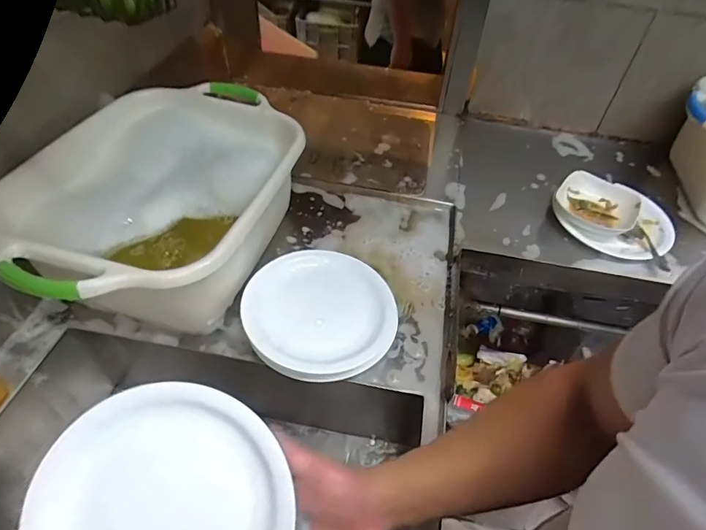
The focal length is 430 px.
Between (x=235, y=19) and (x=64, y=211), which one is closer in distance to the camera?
(x=64, y=211)

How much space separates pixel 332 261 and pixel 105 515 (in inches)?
17.06

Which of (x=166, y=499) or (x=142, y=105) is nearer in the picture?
(x=166, y=499)

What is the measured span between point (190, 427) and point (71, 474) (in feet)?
0.34

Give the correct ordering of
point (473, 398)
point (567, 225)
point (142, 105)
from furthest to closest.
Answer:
1. point (473, 398)
2. point (567, 225)
3. point (142, 105)

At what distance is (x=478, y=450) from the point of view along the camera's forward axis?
1.312ft

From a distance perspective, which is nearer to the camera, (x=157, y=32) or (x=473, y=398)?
(x=157, y=32)

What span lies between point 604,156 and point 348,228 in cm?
71.6

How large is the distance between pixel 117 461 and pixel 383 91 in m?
1.18

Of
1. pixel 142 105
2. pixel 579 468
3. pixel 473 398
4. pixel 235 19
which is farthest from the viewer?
pixel 235 19

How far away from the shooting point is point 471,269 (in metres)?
0.79

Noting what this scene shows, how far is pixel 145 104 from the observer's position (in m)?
0.72

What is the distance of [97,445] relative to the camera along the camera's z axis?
1.311 feet

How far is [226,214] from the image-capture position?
65.1 cm

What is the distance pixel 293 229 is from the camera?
2.687ft

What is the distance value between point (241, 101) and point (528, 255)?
23.73 inches

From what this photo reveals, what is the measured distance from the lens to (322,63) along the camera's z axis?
131.5 cm

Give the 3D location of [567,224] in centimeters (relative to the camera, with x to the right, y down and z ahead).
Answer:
(42.4, -8.0, 82.5)

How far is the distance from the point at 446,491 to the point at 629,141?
3.667 ft

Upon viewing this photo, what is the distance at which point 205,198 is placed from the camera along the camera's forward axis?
25.85 inches

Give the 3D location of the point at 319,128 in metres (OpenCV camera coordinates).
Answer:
(-0.079, -0.323, 1.014)

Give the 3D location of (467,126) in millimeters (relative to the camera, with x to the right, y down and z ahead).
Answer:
(310, -370, 1129)

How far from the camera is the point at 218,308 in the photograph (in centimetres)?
62.3
